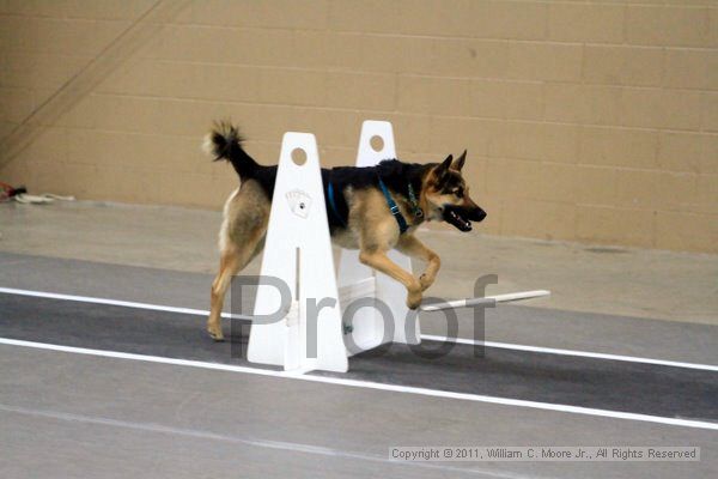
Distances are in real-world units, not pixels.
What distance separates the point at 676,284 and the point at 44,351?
23.2 ft

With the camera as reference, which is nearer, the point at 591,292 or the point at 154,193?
the point at 591,292

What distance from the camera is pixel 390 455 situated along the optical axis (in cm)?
1009

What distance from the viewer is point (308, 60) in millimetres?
22359

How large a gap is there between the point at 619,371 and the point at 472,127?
325 inches

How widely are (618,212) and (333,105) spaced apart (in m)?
3.18

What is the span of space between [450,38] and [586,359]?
7.93 meters

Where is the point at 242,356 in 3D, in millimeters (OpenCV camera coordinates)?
(-697, 697, 13398)

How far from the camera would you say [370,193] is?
43.4ft

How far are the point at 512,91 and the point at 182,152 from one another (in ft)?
12.8

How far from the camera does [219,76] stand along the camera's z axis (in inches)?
904

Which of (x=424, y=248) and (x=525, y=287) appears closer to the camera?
(x=424, y=248)

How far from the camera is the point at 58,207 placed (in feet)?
76.9

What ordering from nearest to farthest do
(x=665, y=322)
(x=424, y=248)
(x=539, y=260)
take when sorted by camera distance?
(x=424, y=248) < (x=665, y=322) < (x=539, y=260)

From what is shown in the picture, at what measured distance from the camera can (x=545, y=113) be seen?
21.1 meters

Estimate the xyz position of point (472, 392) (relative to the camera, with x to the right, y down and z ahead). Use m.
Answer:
(0.62, 0.84, 12.28)

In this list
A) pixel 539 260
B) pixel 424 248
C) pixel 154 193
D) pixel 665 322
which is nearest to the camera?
pixel 424 248

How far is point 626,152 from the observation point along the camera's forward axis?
68.2 ft

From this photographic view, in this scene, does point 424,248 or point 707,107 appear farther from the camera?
point 707,107

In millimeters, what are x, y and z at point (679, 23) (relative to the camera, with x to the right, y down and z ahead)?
(2891, -1951, 20250)

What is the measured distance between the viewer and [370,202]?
13.2 m

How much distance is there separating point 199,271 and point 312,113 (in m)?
4.28

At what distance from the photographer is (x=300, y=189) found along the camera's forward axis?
1295cm
